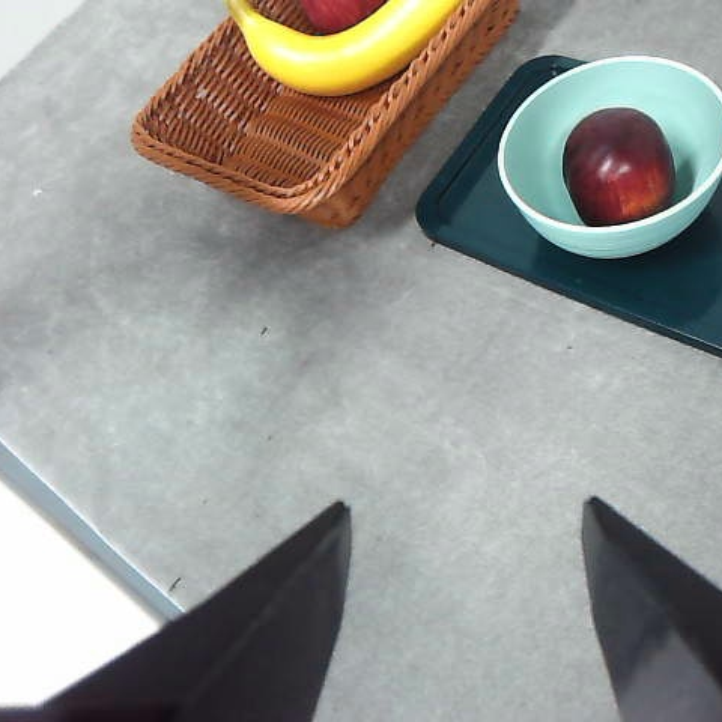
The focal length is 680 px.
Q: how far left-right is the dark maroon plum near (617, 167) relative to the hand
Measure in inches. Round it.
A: 3 inches to the right.
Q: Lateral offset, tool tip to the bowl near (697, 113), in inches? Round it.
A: It comes to 5 inches to the right.
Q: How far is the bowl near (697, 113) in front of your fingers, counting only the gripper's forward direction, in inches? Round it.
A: Approximately 11 inches.
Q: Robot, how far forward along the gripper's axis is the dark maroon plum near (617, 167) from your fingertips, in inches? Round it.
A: The dark maroon plum near (617, 167): 10 inches.
